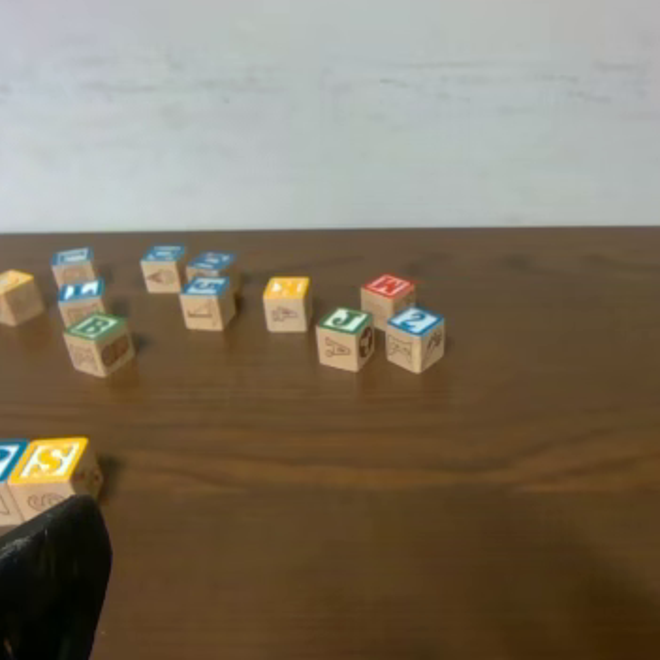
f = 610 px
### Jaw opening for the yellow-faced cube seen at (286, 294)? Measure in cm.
~3.4 centimetres.

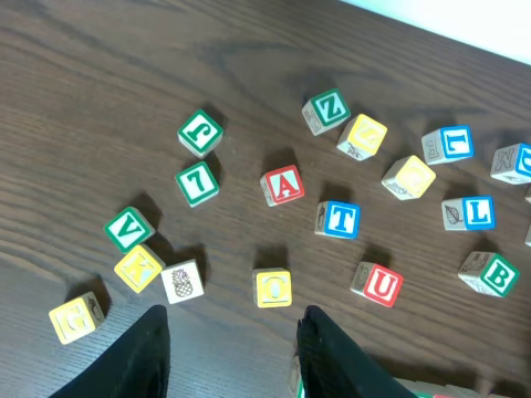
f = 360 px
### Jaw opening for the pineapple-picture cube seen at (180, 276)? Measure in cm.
~3.0 centimetres.

